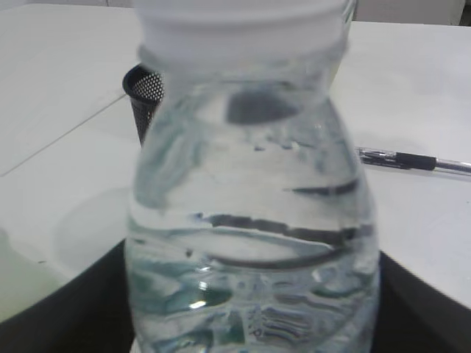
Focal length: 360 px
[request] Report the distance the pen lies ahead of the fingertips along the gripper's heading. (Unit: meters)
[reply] 0.182 m
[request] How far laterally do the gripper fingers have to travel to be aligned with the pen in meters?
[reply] Right: 0.112 m
